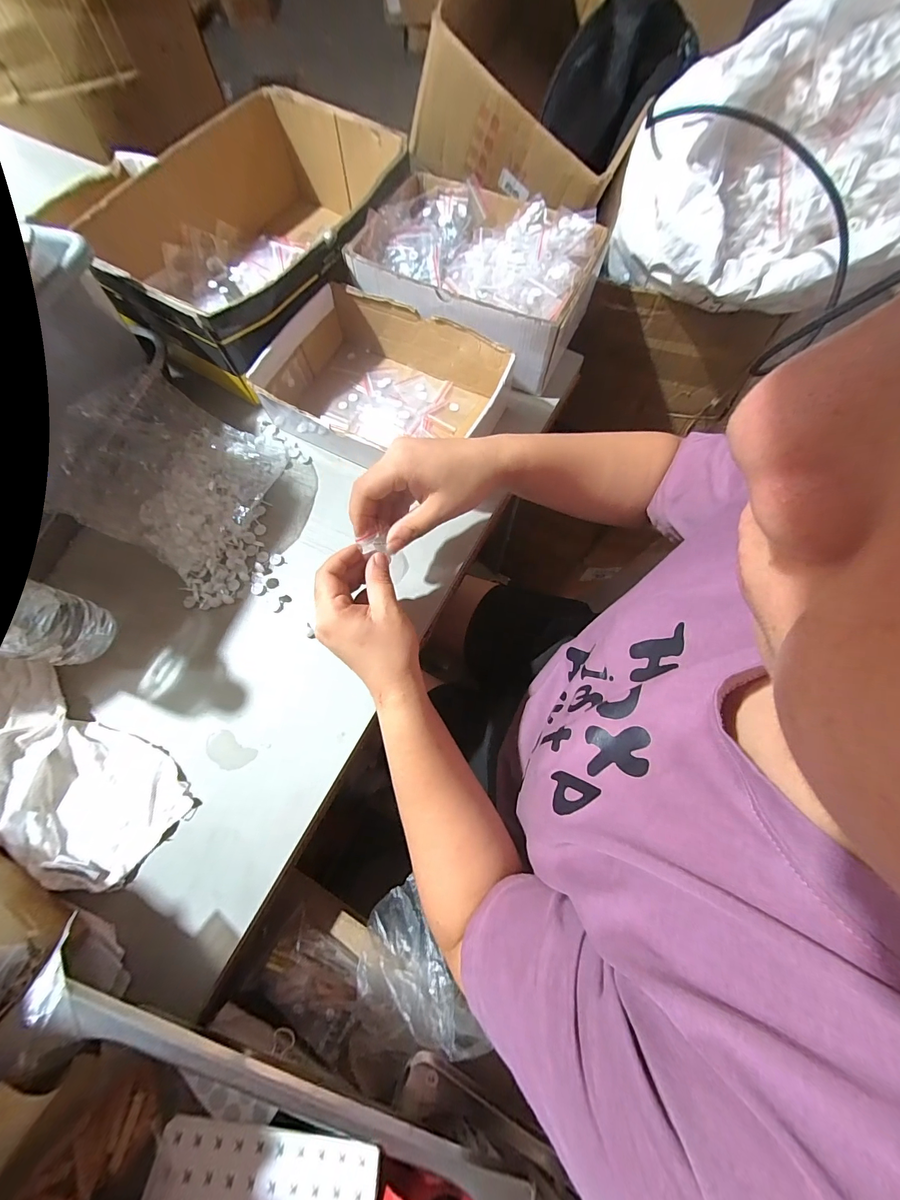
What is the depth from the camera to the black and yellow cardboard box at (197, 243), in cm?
47.8
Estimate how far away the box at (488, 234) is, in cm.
45.6
